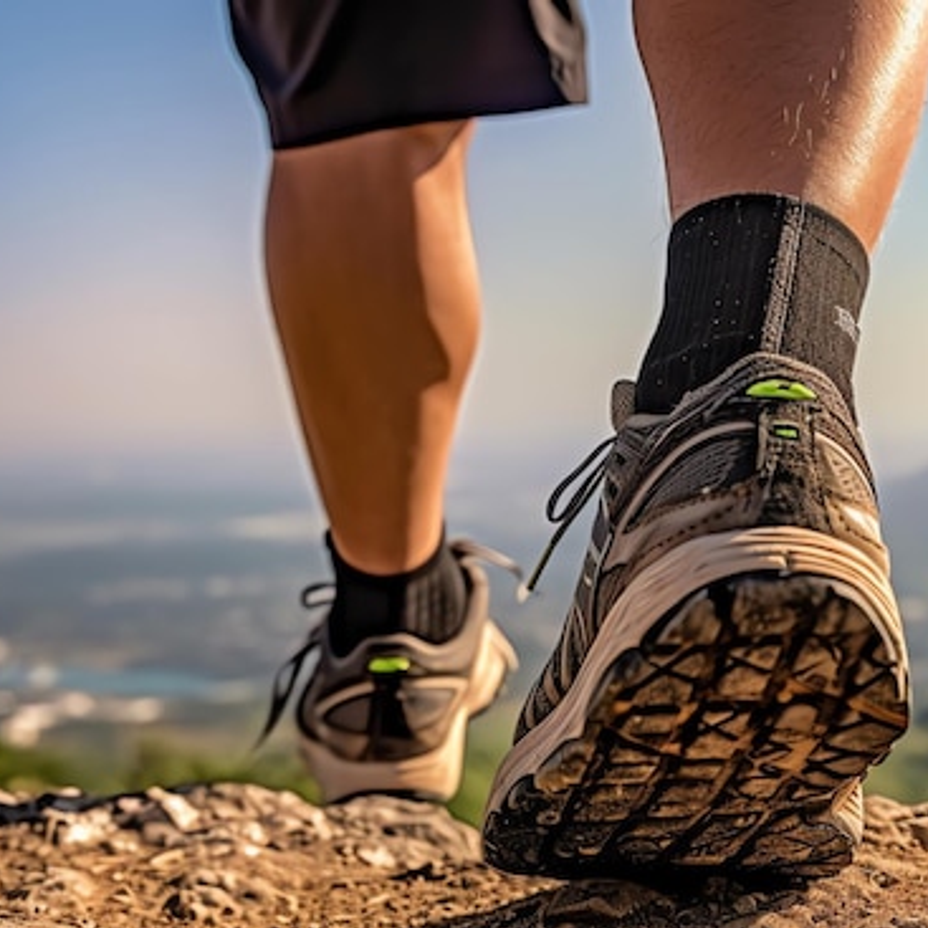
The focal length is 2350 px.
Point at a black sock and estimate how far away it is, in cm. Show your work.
Position in the image: (754, 294)
Edge pixels: (638, 375), (855, 238)
Apparent size = √((855 - 638)² + (375 - 238)²) = 257 px
Real size ≈ 9.5 cm
Distance = focal length × real size / apparent size = 2350 × 9.5 / 257 = 86.9 cm
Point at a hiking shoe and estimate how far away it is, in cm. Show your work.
Position in the image: (711, 648)
Edge pixels: (641, 876), (797, 365)
Apparent size = √((797 - 641)² + (876 - 365)²) = 534 px
Real size ≈ 18.0 cm
Distance = focal length × real size / apparent size = 2350 × 18.0 / 534 = 79.2 cm
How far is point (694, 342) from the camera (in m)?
0.867
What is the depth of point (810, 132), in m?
0.875
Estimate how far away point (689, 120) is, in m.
0.896
